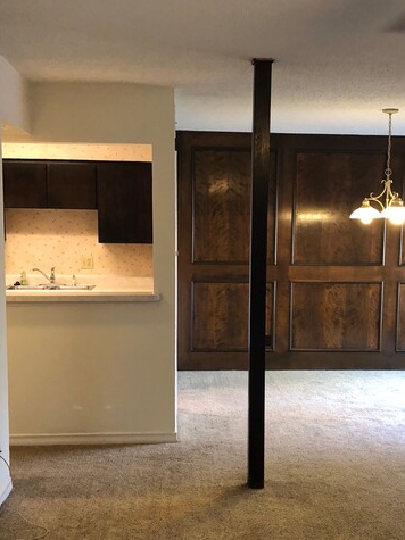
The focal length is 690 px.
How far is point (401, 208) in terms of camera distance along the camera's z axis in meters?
5.91

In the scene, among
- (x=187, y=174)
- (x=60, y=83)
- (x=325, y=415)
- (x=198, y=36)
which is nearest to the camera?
(x=198, y=36)

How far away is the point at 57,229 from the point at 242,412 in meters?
2.36

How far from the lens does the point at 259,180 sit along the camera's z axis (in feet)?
12.8

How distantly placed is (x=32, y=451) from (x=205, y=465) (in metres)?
1.19

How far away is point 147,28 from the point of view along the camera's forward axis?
10.8 ft

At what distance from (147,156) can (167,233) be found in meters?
1.59

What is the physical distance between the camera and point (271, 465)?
436 centimetres

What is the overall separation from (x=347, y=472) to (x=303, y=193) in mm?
3674

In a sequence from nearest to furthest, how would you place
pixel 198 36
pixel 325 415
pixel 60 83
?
pixel 198 36 → pixel 60 83 → pixel 325 415

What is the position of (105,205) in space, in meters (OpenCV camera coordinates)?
(-0.82, -0.54, 5.97)

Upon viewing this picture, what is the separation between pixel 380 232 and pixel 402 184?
543 millimetres

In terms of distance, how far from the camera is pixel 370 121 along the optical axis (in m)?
6.15

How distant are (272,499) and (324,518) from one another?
0.36 meters

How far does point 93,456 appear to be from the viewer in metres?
4.56

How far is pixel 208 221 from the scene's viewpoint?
720 centimetres

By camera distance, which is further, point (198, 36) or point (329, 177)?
point (329, 177)

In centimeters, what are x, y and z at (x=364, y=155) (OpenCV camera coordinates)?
(169, -119, 723)

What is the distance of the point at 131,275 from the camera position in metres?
6.43

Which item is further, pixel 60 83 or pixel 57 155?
pixel 57 155

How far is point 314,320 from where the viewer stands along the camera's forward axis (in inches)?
290

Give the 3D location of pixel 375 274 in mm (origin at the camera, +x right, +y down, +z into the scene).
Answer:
(1860, 50, 7360)

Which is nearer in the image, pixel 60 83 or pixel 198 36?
pixel 198 36
